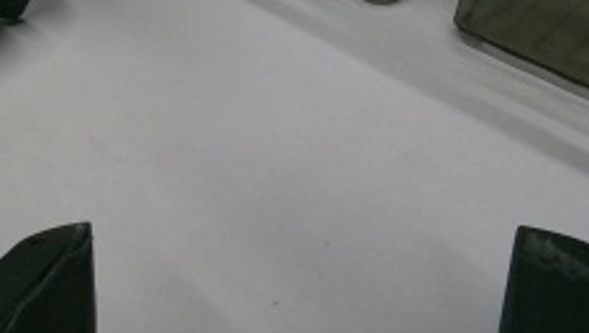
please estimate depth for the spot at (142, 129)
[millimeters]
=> About 181 millimeters.
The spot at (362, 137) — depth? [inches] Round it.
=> It's about 7 inches away.
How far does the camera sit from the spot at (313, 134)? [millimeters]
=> That's 177 millimeters.
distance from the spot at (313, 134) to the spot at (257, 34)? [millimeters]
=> Approximately 58 millimeters.
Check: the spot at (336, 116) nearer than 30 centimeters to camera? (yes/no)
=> Yes.
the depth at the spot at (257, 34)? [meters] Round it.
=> 0.21 meters or so.
